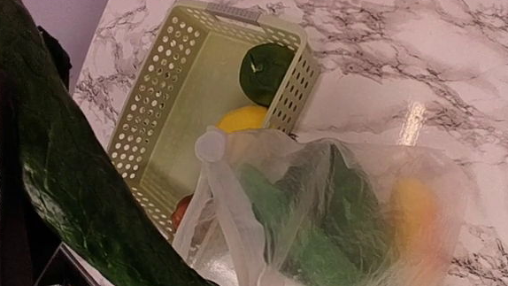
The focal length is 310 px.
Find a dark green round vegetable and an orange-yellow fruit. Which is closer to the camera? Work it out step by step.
Dark green round vegetable: pixel (267, 67), depth ≈ 31.6 cm
Orange-yellow fruit: pixel (415, 215), depth ≈ 26.5 cm
Compare the depths: 26.5 < 31.6
Answer: orange-yellow fruit
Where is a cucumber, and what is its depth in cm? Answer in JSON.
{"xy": [57, 179], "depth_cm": 6.9}
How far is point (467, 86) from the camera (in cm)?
25.5
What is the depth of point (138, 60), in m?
0.515
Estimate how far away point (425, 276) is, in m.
0.254
